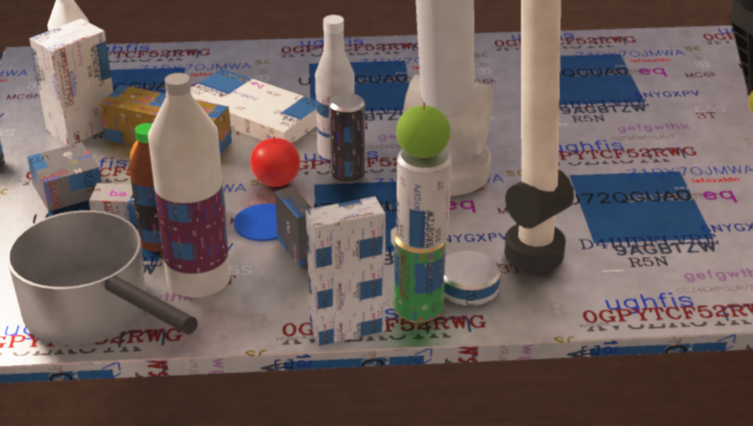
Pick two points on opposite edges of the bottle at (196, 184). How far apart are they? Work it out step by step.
Real span: about 8.6 cm
Opposite edges: (154, 188), (221, 182)
Span in the image = sqrt((221 - 154)^2 + (188 - 182)^2) = 67 px
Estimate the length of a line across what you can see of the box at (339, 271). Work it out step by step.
Real span: about 9.6 cm
Opposite edges: (308, 273), (384, 269)
Span in the image = sqrt((384 - 308)^2 + (273 - 269)^2) = 76 px
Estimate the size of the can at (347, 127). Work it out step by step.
Real span: about 14.0 cm
Opposite edges: (347, 93), (347, 183)
Span in the image = 183 - 93 = 90 px
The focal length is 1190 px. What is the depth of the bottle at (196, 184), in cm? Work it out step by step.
Depth = focal length * real span / span in the image = 1190 * 8.6 / 67 = 152.7 cm
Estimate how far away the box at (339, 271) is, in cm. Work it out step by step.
Depth = focal length * real span / span in the image = 1190 * 9.6 / 76 = 150.3 cm
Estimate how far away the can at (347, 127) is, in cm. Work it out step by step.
Depth = focal length * real span / span in the image = 1190 * 14.0 / 90 = 185.1 cm
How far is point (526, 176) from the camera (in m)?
1.602
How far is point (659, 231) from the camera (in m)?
1.742
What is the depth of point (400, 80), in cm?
211.7
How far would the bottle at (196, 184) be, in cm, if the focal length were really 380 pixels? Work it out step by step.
Depth = focal length * real span / span in the image = 380 * 8.6 / 67 = 48.8 cm
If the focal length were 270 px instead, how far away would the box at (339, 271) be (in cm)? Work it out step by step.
Depth = focal length * real span / span in the image = 270 * 9.6 / 76 = 34.1 cm
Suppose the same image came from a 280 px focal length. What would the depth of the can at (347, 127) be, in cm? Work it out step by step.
Depth = focal length * real span / span in the image = 280 * 14.0 / 90 = 43.6 cm
